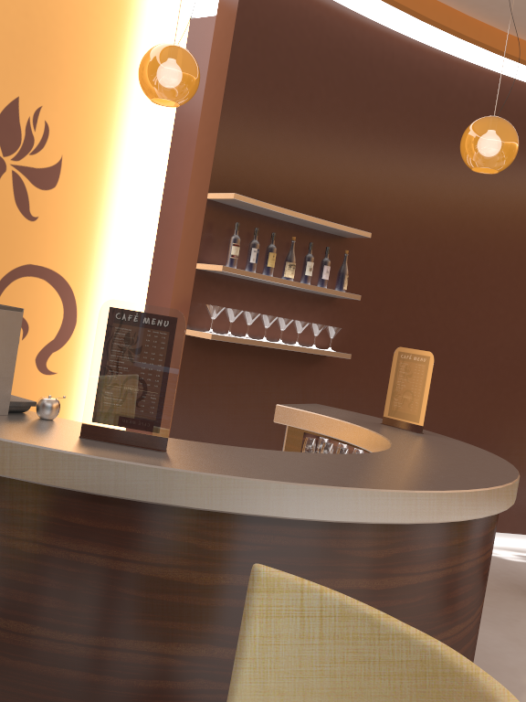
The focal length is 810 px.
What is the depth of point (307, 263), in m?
5.54
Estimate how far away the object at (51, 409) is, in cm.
260.7
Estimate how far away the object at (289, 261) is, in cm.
548.4
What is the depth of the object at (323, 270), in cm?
567.7
